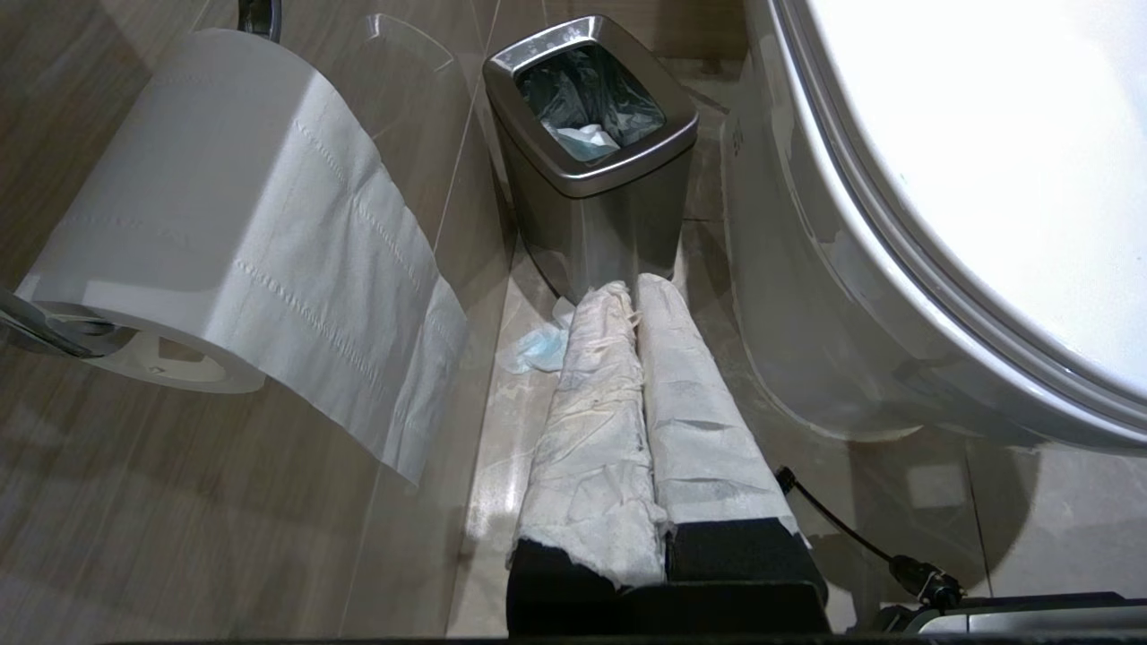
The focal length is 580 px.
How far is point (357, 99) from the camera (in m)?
0.458
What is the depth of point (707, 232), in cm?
86.3
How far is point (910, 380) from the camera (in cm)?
40.6
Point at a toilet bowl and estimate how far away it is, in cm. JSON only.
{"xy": [934, 137], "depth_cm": 35.4}
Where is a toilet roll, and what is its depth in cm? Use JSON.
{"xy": [237, 243], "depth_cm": 17.1}
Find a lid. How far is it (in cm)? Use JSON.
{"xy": [579, 177], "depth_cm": 57.9}
